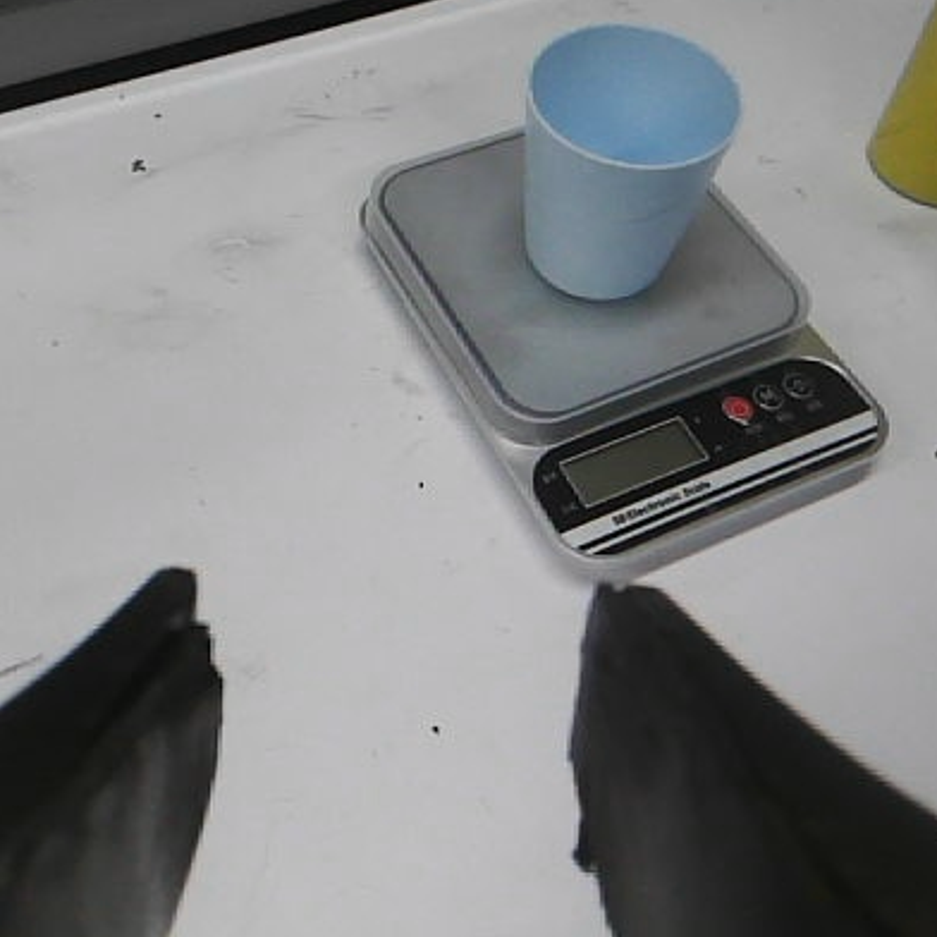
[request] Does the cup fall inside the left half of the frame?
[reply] no
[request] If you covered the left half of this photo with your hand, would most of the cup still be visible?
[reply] yes
